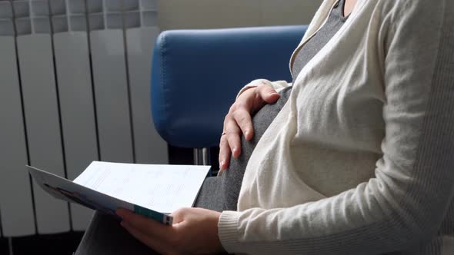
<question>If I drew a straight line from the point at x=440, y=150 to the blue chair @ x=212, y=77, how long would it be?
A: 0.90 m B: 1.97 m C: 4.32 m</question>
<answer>A</answer>
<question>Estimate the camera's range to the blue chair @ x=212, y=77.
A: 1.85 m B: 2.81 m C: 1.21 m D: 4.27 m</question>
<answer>A</answer>
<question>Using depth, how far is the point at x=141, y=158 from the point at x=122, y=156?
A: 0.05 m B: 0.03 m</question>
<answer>A</answer>
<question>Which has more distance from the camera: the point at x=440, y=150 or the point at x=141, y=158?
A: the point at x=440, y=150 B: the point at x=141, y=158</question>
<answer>B</answer>
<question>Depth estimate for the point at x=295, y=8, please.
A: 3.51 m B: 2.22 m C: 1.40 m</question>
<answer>B</answer>
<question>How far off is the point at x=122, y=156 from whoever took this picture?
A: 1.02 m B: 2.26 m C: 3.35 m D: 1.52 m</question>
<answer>B</answer>
